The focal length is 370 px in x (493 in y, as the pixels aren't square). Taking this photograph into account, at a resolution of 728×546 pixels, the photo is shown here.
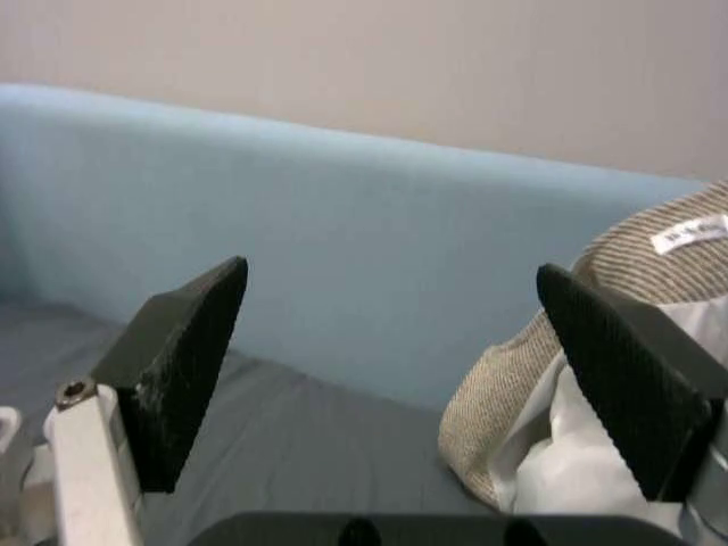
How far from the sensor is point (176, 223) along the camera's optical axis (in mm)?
773

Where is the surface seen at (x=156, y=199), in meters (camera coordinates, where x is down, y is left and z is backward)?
(-0.121, 0.427, -0.770)

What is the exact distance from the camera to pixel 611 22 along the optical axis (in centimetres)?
66.7

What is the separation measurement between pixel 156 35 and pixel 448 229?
0.749 metres

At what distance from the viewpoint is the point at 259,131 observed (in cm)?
71.1

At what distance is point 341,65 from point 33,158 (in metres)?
0.690

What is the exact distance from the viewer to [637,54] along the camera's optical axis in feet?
2.199

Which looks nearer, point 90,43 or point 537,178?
point 537,178

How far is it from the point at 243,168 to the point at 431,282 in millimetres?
399

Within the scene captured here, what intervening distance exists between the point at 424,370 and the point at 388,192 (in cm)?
27.3

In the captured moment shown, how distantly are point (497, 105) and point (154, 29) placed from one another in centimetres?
78.0

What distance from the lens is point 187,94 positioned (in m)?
0.867

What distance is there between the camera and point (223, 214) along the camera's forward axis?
0.748m

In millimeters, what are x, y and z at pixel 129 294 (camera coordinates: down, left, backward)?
(31, 530, -841)

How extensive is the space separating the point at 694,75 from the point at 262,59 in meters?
0.844

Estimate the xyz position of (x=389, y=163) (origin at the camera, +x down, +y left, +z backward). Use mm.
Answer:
(-153, -54, -664)

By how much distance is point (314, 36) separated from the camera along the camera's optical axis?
78.1 cm

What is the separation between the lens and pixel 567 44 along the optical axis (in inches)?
26.99

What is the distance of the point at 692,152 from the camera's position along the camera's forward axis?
26.88 inches
